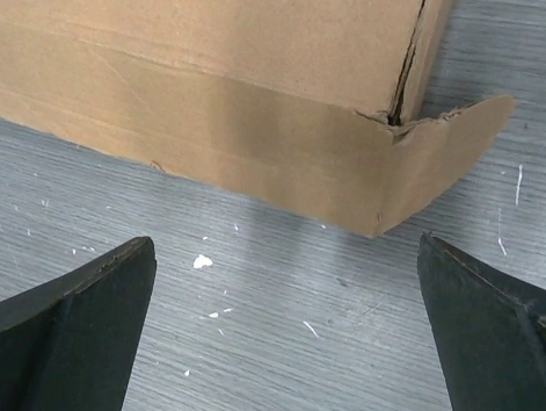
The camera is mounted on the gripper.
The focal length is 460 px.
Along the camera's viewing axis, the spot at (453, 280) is 11.5 centimeters out.
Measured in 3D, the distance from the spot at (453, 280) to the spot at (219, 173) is 9.8 centimeters.
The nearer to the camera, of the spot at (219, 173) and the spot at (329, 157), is the spot at (329, 157).
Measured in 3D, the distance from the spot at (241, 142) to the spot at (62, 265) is 16.3 centimeters.
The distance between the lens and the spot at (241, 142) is 16.7 centimeters.
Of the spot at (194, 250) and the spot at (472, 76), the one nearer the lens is the spot at (472, 76).
